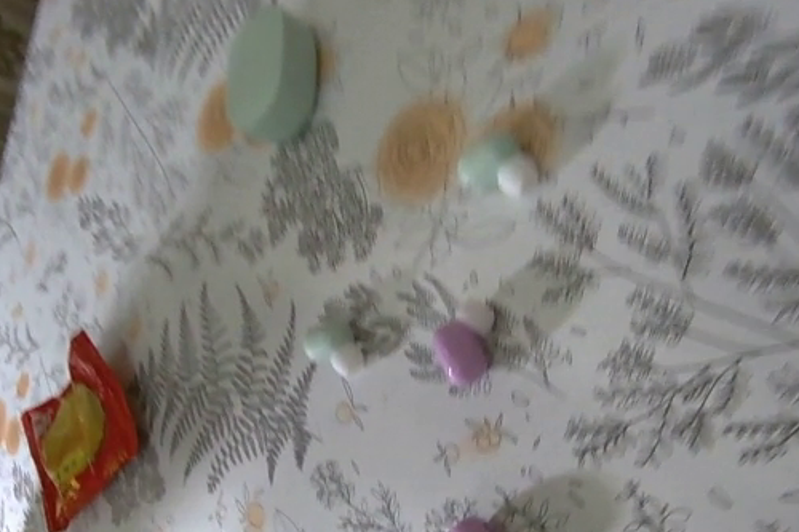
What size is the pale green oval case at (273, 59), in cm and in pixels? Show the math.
Actual size ≈ 5.7 cm
Edges: (273, 7), (273, 141)
Size in the image = 141 − 7 = 134 px
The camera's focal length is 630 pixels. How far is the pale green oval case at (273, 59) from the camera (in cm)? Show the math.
Depth = focal length × actual size / size in the image = 630 × 5.7 / 134 = 26.8 cm
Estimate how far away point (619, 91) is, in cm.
18.6
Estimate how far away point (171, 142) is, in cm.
36.5
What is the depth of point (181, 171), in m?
0.354
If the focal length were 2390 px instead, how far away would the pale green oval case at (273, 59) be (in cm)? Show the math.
Depth = focal length × actual size / size in the image = 2390 × 5.7 / 134 = 101.7 cm
